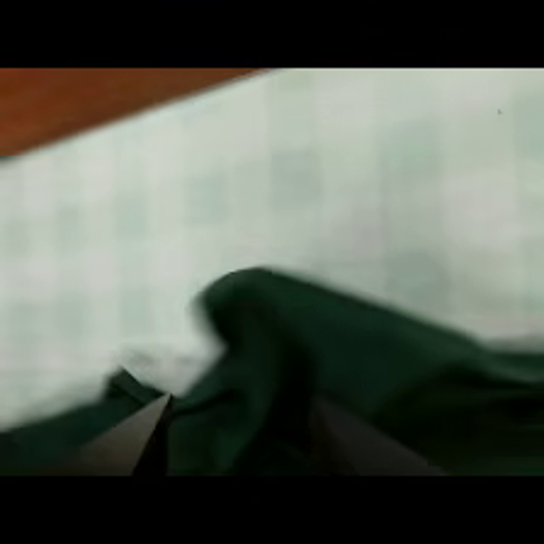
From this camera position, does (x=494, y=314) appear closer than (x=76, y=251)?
Yes

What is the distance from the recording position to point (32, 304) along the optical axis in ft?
1.817

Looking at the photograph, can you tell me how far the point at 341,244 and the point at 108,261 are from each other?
221mm

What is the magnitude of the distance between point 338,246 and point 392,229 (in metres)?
0.037

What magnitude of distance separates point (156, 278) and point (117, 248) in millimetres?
53

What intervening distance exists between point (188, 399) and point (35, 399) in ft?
0.664

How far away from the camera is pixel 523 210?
31.9 cm

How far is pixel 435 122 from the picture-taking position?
0.347m

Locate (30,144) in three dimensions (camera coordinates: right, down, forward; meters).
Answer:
(-0.205, -0.157, 0.556)

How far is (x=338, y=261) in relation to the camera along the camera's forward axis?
0.379 meters

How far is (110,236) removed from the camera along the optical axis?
0.497m

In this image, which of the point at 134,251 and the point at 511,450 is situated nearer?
the point at 511,450

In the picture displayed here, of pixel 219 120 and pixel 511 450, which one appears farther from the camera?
pixel 219 120

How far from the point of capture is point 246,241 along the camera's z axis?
1.371 feet

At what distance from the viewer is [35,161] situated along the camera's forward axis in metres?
0.557

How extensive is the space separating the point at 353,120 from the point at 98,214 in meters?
0.246

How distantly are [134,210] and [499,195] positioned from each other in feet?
0.945

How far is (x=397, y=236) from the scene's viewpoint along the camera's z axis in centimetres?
35.8

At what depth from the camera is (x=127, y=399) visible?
478mm

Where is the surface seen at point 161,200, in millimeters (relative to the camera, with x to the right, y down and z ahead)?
(-62, -85, 465)

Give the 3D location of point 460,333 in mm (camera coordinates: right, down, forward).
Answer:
(134, 19, 334)
